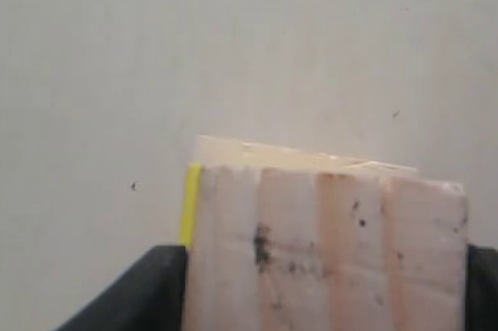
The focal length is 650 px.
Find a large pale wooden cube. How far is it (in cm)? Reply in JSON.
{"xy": [292, 323], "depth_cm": 8.8}
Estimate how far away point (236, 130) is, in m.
0.306
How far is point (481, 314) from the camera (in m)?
0.106
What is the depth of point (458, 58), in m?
0.321
